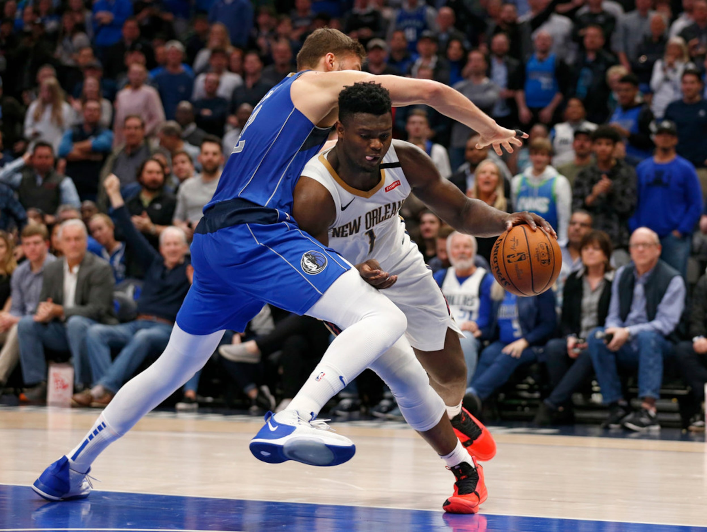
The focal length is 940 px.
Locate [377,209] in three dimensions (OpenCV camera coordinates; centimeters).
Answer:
(9, -22, 372)

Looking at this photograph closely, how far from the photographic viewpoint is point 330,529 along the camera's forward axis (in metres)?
3.16

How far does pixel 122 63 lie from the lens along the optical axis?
13773 mm

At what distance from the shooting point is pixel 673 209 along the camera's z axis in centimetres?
830

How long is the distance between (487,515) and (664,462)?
7.06 ft

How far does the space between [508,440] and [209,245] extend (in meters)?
3.66

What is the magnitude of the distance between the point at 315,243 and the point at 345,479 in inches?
66.3

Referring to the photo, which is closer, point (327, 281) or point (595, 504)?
point (327, 281)

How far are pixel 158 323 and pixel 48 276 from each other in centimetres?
119

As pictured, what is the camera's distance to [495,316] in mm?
7902

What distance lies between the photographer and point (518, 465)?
5.12 m

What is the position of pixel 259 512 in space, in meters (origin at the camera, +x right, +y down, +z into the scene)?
(-0.35, 0.92, 3.50)

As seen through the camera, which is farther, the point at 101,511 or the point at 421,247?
the point at 421,247

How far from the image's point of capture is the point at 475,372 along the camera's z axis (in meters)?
7.88

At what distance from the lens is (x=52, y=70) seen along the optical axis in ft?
42.0

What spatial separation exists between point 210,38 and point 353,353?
1031cm

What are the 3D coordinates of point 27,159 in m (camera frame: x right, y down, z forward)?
(-3.66, -1.20, 10.52)

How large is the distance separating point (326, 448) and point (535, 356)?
17.4ft

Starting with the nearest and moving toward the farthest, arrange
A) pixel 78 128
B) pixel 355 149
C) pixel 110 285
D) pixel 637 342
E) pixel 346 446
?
1. pixel 346 446
2. pixel 355 149
3. pixel 637 342
4. pixel 110 285
5. pixel 78 128

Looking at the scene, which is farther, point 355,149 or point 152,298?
point 152,298

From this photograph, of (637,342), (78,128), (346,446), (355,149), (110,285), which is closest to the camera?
(346,446)

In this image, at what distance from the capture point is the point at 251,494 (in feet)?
13.0

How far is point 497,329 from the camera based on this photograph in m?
8.00
